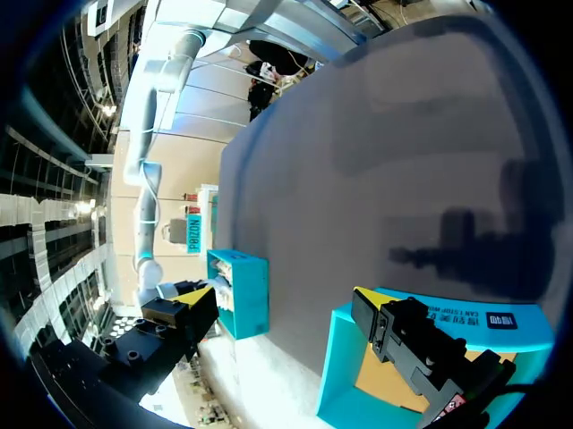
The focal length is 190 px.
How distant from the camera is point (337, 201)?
430 mm

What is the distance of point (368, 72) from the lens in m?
0.34

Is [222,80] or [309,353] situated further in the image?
[222,80]

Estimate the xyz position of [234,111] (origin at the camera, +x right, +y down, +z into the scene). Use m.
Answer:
(-0.735, -1.558, 2.349)

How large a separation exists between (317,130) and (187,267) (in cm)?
259.2

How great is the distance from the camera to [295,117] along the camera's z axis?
56.4 centimetres

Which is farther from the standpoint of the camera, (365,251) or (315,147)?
(315,147)

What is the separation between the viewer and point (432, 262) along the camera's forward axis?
24.6 centimetres

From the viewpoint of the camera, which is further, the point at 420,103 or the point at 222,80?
the point at 222,80

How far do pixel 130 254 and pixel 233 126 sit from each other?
223.6 centimetres

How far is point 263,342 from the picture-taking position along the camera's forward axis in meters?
2.25

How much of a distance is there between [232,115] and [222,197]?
1.86m

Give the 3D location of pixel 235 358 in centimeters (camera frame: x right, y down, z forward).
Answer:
(-106.8, 305.0, 319.5)

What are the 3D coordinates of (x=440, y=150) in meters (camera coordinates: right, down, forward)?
(0.274, -0.121, 0.234)

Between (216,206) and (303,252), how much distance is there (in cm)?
185.4

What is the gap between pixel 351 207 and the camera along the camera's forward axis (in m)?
0.40

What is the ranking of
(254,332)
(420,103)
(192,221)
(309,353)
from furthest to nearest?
(192,221) > (254,332) > (309,353) > (420,103)

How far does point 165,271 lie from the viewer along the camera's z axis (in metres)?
2.20

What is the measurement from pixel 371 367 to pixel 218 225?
3.606 feet

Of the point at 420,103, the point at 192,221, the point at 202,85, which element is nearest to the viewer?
the point at 420,103

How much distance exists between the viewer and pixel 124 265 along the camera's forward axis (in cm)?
179.7

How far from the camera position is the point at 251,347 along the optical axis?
2.58 meters

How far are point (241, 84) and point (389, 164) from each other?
9.676 feet
